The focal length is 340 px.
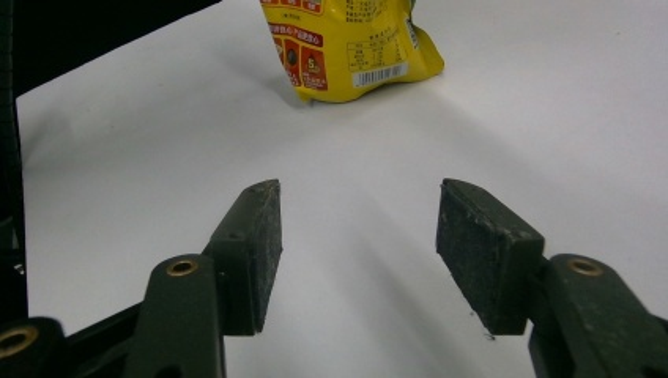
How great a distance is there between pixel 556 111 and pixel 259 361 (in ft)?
0.65

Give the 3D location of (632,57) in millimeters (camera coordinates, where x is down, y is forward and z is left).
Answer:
(-78, 199, -176)

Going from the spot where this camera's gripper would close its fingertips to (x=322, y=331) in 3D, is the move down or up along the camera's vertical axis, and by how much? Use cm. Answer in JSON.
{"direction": "down", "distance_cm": 5.0}

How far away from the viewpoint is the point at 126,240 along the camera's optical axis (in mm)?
195

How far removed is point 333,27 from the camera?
178mm

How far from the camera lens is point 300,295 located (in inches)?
6.03

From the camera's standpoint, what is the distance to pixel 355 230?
167mm

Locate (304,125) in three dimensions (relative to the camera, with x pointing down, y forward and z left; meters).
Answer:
(-0.042, 0.222, 0.018)

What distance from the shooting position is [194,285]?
64mm

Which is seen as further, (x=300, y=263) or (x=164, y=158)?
(x=164, y=158)

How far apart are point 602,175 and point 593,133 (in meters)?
0.03

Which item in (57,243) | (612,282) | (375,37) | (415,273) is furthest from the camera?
(57,243)

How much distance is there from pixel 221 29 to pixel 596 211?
328 mm

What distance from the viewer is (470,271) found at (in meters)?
0.09

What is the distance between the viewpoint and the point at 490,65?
0.22 m

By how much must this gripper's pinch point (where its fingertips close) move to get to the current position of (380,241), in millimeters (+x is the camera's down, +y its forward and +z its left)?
(16, 48, -14)

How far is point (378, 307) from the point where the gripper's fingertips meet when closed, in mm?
52

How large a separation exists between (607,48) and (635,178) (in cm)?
10.4

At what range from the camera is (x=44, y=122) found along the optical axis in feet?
0.95

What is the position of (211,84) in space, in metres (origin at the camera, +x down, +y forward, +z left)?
(-0.085, 0.273, 0.097)

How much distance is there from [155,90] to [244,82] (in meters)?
0.08

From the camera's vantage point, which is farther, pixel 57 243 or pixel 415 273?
pixel 57 243

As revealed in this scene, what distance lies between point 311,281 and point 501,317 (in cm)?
9.5

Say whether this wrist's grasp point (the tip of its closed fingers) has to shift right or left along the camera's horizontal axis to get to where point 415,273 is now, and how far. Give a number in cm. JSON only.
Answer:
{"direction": "right", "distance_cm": 2.7}

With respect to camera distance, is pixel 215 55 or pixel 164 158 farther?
pixel 215 55

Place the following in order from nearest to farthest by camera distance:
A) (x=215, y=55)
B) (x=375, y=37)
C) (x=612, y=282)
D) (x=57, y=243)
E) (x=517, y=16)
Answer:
1. (x=612, y=282)
2. (x=375, y=37)
3. (x=57, y=243)
4. (x=517, y=16)
5. (x=215, y=55)

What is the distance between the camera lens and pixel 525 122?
0.612ft
